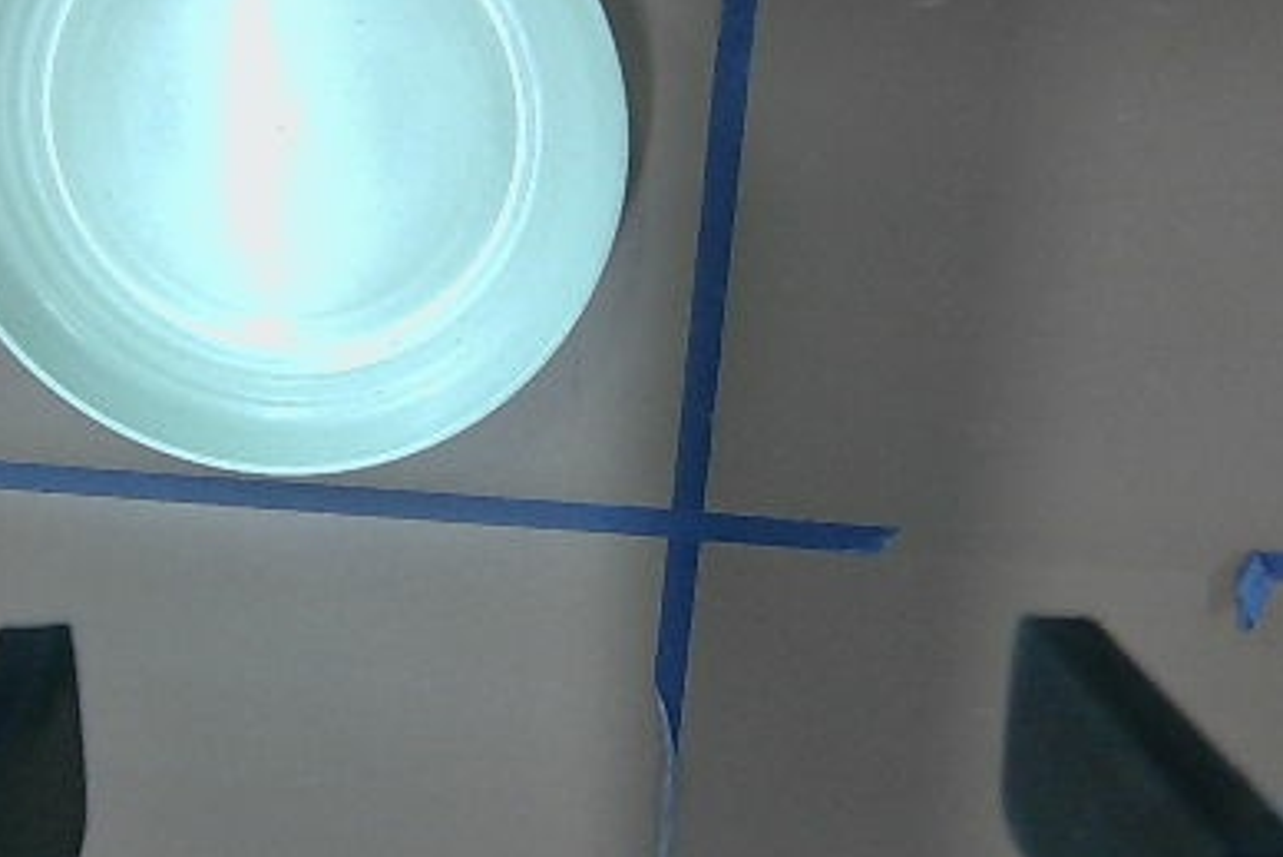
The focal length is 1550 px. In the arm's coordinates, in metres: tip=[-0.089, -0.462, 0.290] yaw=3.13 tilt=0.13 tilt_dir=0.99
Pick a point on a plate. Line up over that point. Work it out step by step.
Plate: pixel (276, 127)
Spot straight below the gripper: (563, 105)
Gap right in the picture: about -0.082 m
Gap up in the picture: about -0.008 m
Picture right, in the arm's axes = (cos(yaw), sin(yaw)) = (cos(3.13), sin(3.13)) = (-1.000, 0.012)
Picture up, in the arm's axes = (-sin(yaw), cos(yaw)) = (-0.012, -1.000)
Move = gap right * picture right + gap up * picture up = -0.082 * (-1.000, 0.012) + (-0.008) * (-0.012, -1.000) = (0.082, 0.007) m
Target = tip + move = (-0.089, -0.462) + (0.082, 0.007) = (-0.007, -0.455) m
Length of the move = sqrt(0.082^2 + 0.007^2) = 0.082 m
Lined up before the move (within 0.02 m)? 0.082 >= 0.02, so no
